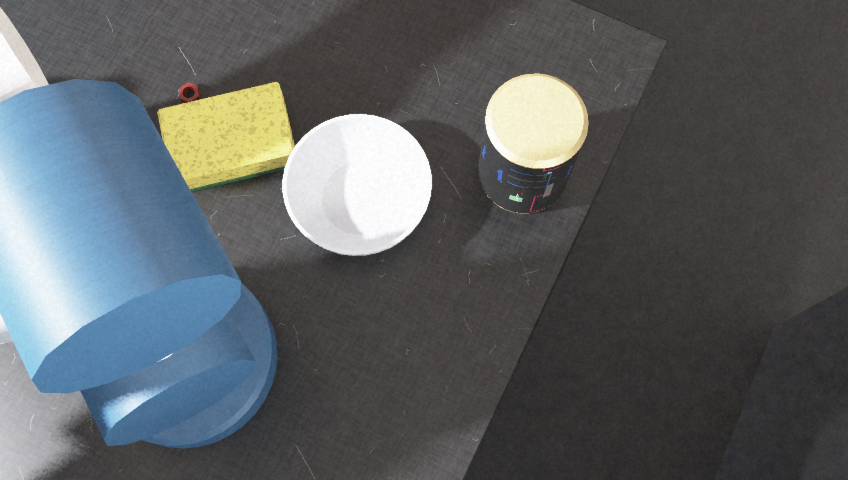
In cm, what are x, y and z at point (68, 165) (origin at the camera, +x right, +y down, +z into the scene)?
(-15.8, -3.3, 41.1)

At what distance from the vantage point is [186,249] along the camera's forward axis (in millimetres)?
418

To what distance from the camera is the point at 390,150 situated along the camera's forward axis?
0.757 meters

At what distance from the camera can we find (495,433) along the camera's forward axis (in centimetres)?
129.9

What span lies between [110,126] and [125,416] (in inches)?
7.75

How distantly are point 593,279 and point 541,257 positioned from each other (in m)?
0.637

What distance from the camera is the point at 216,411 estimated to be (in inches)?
26.65

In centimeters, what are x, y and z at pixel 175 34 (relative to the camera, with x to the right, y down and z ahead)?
(-21.6, -17.9, 80.5)

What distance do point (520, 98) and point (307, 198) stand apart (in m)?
0.195

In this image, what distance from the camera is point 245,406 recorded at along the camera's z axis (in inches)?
26.73

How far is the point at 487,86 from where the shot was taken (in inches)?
31.08

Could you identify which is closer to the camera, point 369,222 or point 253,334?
point 253,334

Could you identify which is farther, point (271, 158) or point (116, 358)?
point (271, 158)

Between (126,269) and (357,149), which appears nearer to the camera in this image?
(126,269)

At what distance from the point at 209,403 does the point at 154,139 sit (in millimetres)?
239

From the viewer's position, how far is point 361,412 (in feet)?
2.332

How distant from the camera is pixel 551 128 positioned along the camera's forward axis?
65.9cm
